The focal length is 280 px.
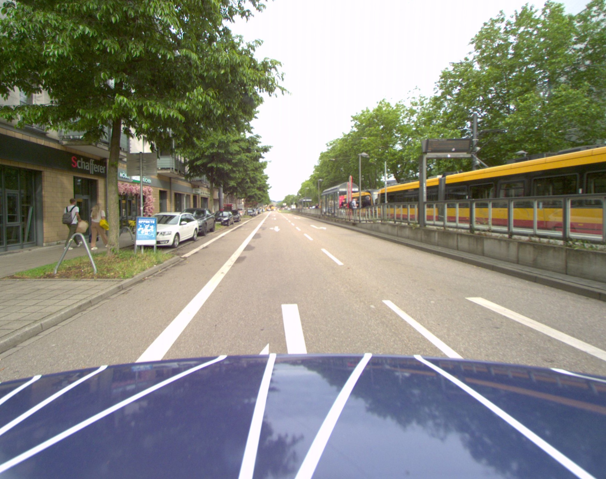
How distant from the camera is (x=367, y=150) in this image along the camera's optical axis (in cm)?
4068

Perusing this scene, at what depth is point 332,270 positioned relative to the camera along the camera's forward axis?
7.77 m

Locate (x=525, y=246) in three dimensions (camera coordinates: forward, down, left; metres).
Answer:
(6.73, 0.10, -4.77)

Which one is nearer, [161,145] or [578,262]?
[578,262]

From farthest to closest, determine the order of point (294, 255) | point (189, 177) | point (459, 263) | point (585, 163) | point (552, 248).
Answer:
point (189, 177) > point (585, 163) > point (294, 255) > point (459, 263) > point (552, 248)

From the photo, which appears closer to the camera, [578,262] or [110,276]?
[578,262]

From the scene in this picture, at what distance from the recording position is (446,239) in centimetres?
919

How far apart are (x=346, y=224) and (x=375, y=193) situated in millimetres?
14738

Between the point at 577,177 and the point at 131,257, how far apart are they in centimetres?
1593

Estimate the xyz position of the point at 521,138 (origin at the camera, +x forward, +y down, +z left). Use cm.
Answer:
(2718, -927, -1961)

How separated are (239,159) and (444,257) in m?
15.8

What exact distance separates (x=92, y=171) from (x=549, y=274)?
16.6 m

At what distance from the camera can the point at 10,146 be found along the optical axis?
818 cm

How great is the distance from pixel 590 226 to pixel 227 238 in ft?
49.9

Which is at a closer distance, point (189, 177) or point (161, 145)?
point (161, 145)

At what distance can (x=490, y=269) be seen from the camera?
6.98 metres

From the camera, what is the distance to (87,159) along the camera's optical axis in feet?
39.8

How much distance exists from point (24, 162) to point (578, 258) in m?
15.1

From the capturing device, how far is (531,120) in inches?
1032

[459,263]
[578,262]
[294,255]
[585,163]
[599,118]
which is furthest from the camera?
[599,118]

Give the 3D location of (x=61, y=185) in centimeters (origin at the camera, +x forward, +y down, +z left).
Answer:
(1066, -224, 1019)

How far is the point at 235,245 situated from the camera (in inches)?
517

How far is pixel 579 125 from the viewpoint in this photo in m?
27.1
